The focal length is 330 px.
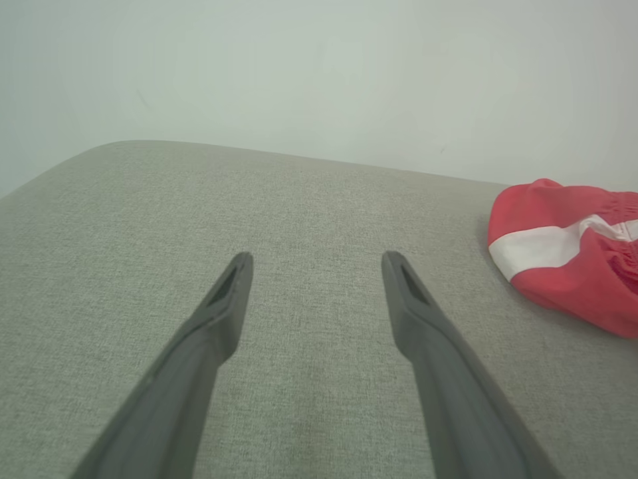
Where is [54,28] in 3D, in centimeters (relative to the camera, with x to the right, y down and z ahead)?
(-45.5, -36.4, 53.3)

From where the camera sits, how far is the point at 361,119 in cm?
62.3

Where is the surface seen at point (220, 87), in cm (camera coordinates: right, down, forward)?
(-18.0, -27.7, 59.1)

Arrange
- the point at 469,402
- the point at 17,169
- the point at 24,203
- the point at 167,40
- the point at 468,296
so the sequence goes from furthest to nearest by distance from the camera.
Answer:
the point at 17,169
the point at 167,40
the point at 24,203
the point at 468,296
the point at 469,402

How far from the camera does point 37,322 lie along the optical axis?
194 millimetres

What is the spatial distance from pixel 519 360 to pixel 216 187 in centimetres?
31.2

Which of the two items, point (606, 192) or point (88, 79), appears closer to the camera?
point (606, 192)

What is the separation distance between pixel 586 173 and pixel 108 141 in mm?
991

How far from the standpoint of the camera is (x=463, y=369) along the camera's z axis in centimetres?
6.6

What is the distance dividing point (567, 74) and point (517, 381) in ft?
2.071

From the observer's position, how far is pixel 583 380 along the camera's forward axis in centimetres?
21.1

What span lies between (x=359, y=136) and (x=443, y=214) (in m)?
0.336

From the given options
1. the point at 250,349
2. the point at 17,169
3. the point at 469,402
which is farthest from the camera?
the point at 17,169

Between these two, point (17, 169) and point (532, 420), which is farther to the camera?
point (17, 169)

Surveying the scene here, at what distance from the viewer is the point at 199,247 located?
0.261 metres

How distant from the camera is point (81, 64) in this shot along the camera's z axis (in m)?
0.564

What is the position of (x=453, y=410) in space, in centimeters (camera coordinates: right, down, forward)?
(2.6, 3.4, 6.1)

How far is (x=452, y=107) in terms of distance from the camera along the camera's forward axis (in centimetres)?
61.2

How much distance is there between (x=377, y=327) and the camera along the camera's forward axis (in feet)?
0.723

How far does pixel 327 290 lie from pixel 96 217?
0.219 meters

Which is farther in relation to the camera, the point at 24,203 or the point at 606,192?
the point at 24,203

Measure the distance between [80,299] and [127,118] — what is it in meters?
0.530

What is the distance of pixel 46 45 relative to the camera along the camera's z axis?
54.5 cm
